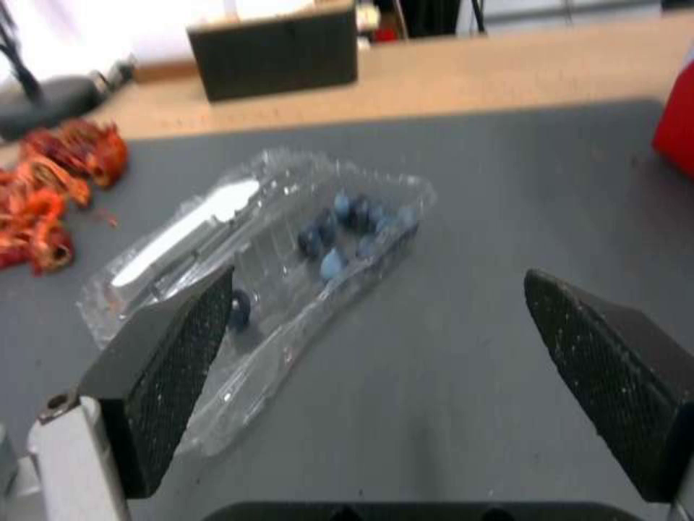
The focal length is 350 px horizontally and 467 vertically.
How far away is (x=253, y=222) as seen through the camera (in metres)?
0.300

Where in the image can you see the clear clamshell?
(267, 268)

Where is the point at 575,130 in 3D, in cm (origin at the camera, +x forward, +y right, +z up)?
(34.8, 23.0, 10.1)

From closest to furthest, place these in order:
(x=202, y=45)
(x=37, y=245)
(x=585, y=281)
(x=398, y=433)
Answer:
(x=398, y=433) < (x=585, y=281) < (x=37, y=245) < (x=202, y=45)

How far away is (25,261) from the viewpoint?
31.6cm

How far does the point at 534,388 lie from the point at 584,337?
0.107 m

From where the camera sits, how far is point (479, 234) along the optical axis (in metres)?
0.266

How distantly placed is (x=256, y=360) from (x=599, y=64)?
510 millimetres

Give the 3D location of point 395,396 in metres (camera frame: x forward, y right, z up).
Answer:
(0.191, 0.026, -0.054)

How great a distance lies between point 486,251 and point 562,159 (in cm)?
13.3

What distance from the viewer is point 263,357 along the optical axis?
0.219m

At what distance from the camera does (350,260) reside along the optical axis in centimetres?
25.9

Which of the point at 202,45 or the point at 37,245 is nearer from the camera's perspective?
the point at 37,245

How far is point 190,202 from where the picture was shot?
34.9cm

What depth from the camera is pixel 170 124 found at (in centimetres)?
49.5

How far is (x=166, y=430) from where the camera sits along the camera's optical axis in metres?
0.079

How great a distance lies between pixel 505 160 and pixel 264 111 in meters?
0.316

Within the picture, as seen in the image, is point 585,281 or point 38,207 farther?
point 38,207
